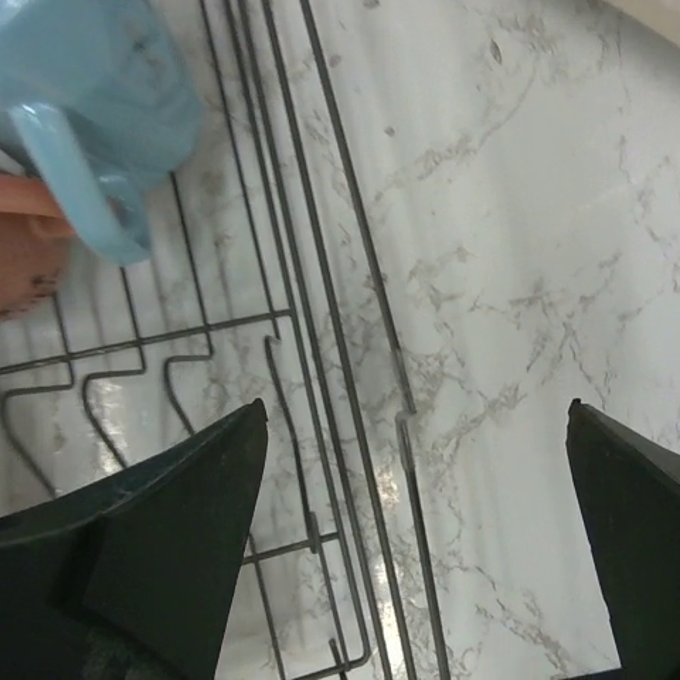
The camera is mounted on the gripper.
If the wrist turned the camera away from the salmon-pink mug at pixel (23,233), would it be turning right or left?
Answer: right
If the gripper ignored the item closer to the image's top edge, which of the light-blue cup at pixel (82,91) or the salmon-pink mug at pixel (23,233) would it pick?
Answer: the salmon-pink mug
